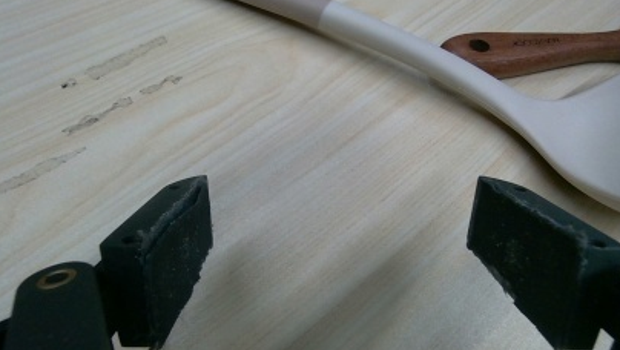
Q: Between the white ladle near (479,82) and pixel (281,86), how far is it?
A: 8.7 centimetres
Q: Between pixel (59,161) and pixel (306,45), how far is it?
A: 11.8 centimetres
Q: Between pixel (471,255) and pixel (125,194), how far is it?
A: 13.1 centimetres
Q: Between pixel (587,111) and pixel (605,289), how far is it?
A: 12.2 centimetres
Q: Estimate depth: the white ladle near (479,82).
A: 14.2 centimetres
